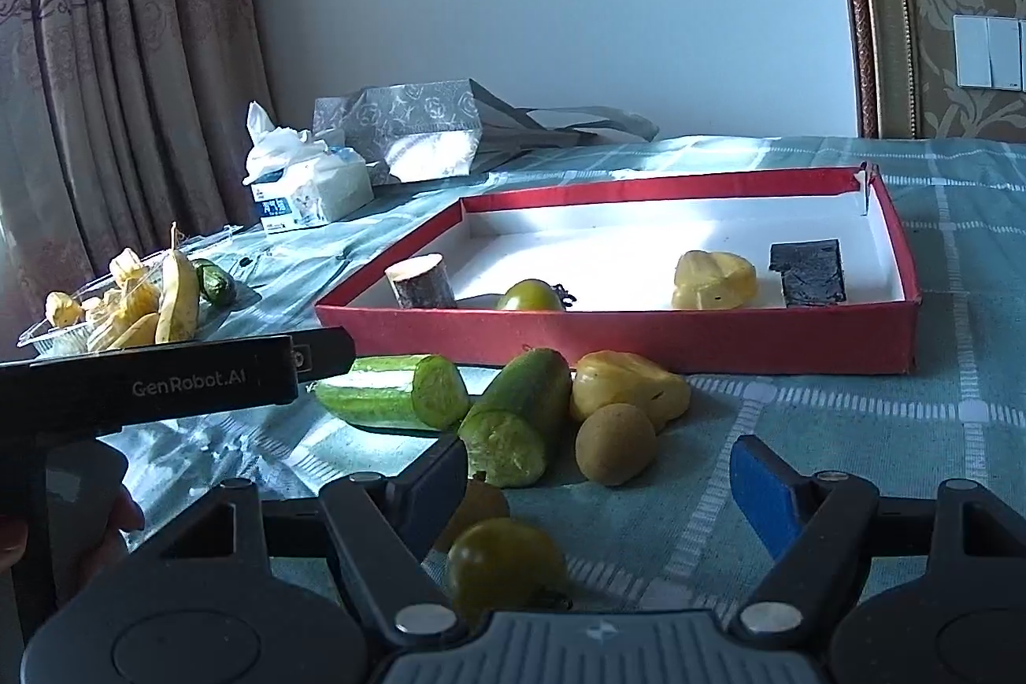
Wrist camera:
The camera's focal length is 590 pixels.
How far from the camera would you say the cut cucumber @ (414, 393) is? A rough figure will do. Roughly 0.23 m from the viewpoint.
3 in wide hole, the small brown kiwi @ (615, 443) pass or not yep
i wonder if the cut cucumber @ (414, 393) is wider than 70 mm nope
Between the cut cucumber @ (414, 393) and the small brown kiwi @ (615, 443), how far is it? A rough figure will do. Best guess: 0.09 m.
